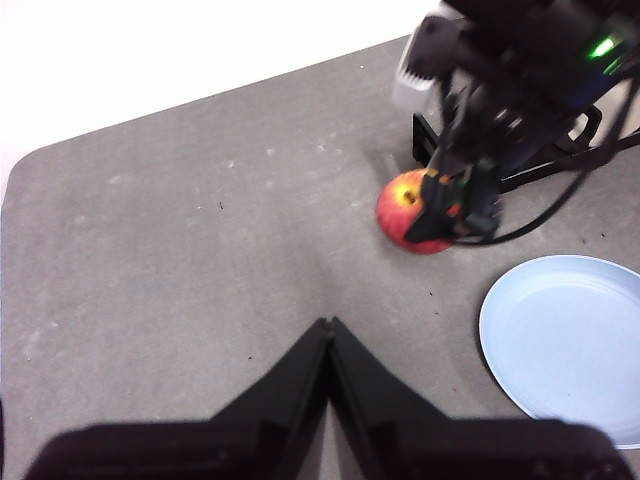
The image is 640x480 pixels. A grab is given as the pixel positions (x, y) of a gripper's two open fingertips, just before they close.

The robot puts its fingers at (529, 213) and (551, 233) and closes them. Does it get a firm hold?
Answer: Yes

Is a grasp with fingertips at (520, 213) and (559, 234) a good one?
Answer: Yes

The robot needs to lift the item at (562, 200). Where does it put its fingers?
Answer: [[533, 213], [553, 228]]

